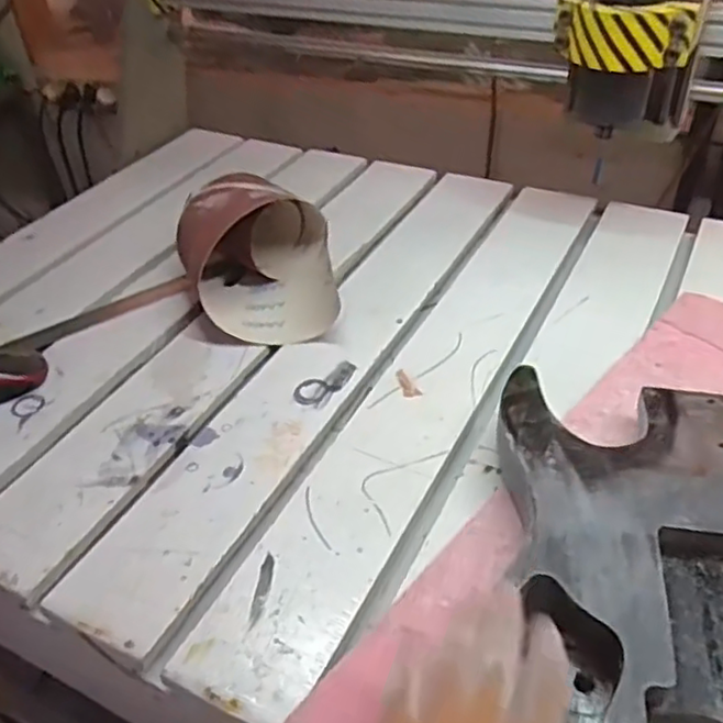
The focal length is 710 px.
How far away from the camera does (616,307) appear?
0.689 m

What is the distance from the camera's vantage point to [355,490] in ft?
1.749

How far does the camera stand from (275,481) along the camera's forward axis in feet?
1.782

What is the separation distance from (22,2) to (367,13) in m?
0.601

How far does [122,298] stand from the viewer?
2.431 ft

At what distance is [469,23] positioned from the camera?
123.8 cm

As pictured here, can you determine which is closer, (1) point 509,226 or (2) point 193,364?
(2) point 193,364

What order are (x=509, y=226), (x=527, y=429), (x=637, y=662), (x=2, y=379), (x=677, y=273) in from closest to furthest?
1. (x=637, y=662)
2. (x=527, y=429)
3. (x=2, y=379)
4. (x=677, y=273)
5. (x=509, y=226)

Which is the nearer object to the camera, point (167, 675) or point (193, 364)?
point (167, 675)

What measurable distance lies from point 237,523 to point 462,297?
33.0 centimetres

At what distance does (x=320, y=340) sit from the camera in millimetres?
667

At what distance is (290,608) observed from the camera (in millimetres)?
462

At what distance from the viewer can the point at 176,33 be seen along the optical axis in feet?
3.305

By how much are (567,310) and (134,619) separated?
46.7 cm

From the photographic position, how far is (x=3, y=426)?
597mm

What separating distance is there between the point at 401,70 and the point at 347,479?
86.8 cm

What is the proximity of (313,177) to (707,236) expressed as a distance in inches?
19.29

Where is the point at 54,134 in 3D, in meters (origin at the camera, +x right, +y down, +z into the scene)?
(-0.594, -0.439, 1.380)

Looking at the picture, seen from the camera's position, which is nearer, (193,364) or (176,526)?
(176,526)

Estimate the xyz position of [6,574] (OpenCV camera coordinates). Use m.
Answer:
(-0.244, 0.146, 0.490)

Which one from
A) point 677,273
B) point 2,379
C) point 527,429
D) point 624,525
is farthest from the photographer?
point 677,273

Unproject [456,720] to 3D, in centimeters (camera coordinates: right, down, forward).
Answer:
(4.4, 16.7, 33.2)

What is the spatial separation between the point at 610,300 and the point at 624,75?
0.205m
